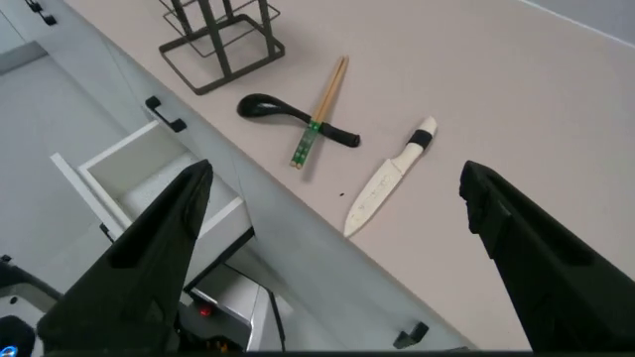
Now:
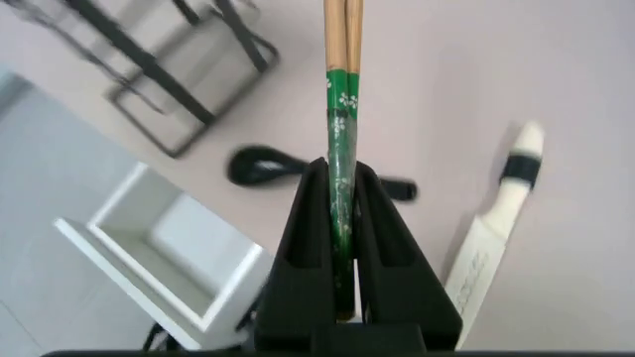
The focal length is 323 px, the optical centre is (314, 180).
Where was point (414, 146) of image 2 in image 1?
[360, 118]
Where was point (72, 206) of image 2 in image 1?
[43, 173]
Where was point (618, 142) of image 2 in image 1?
[480, 139]
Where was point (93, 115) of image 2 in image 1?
[143, 59]
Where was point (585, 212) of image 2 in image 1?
[453, 170]
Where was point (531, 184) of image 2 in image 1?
[423, 148]
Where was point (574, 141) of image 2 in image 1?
[456, 133]
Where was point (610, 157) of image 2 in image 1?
[474, 145]
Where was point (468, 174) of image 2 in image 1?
[390, 138]
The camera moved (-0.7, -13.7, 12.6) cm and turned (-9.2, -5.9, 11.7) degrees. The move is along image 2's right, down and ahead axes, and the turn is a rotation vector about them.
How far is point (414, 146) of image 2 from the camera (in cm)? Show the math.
Same point in image 1: (360, 118)
Lens distortion: small
With the camera's turn undone = (360, 118) rotated by (9.2, 5.9, -11.7) degrees = (377, 48)
Shift in y = 48 - 146 = -98 px
Pixels from centre = 48 - 180 = -132 px
Depth = (focal length · move down - pixels from centre · move ahead) / shift = (323 · (-13.7) - (-132) · 12.6) / (-98) = (-4425.1 - (-1663.2)) / (-98) = -2761.9 / (-98) = 28.2 cm
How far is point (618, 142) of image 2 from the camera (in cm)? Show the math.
Same point in image 1: (480, 139)
Lens distortion: too large to triangulate
Depth by eye ≈ 25.5 cm
